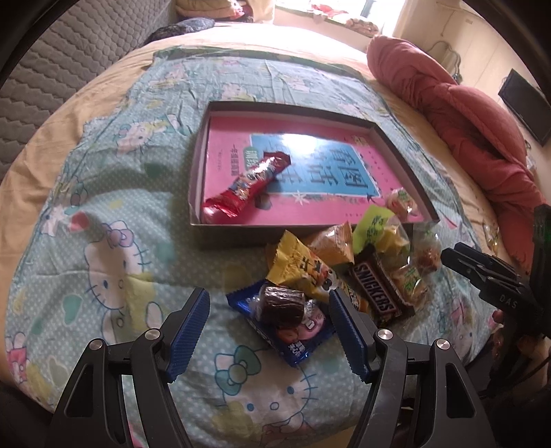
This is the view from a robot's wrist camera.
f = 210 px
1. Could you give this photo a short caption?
Black robot grippers reach over wrapped snacks beside an open box on a bed.
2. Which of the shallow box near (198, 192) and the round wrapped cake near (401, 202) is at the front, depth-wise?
The shallow box, I think.
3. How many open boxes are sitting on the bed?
One
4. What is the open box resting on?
A floral bed sheet
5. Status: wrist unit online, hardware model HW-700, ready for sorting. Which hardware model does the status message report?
HW-700
